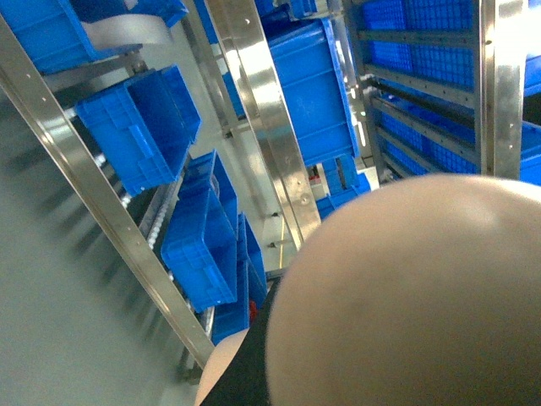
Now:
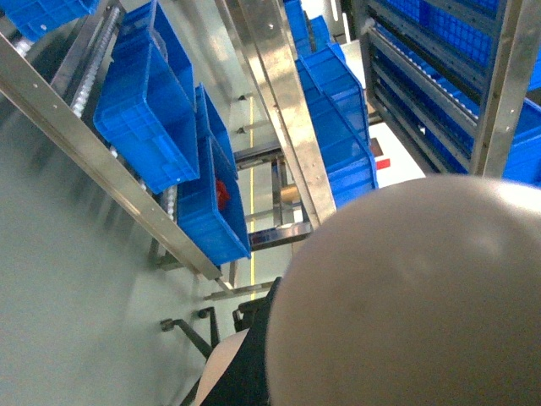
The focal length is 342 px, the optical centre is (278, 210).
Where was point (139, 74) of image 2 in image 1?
[199, 215]
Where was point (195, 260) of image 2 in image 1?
hidden
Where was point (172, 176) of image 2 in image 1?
[214, 298]
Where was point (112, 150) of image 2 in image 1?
[170, 275]
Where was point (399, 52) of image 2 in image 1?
hidden
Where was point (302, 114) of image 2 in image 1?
hidden
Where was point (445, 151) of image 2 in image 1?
hidden
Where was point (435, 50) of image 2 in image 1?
hidden
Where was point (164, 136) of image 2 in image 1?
[213, 266]
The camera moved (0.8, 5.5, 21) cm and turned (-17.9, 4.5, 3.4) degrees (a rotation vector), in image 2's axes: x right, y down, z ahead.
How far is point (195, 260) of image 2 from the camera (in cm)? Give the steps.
Same point in image 1: hidden, so can't triangulate
Estimated depth ≈ 139.8 cm
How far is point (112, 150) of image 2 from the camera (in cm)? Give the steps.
Same point in image 1: (170, 275)
Lens distortion: small
Without the rotation = (170, 275) rotated by (17.9, -4.5, -3.4) degrees = (142, 175)
Parallax in x = 142 - 112 = 30 px
Pixels from centre = 142 - 278 = -136 px
Depth = (focal length * move right - pixels from centre * move ahead) / parallax = (342 * 0.8 - (-136) * 21) / 30 = (273.6 - (-2856)) / 30 = 3129.6 / 30 = 104.3 cm
